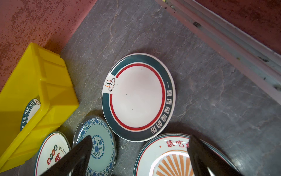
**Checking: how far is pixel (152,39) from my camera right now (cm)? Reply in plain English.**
The distance from the camera to pixel (152,39) is 24.4 centimeters.

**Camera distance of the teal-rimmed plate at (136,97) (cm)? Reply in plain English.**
Looking through the camera, the teal-rimmed plate at (136,97) is about 23.5 centimeters away.

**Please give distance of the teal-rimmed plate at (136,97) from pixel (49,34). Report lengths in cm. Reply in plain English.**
Measured in 3D, the distance from the teal-rimmed plate at (136,97) to pixel (49,34) is 43.7 centimeters.

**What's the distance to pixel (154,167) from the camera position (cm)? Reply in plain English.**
The camera is separated from pixel (154,167) by 19.2 centimeters.

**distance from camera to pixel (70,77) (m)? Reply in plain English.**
Pixel (70,77) lies at roughly 0.361 meters from the camera.

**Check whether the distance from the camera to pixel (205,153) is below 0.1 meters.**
yes

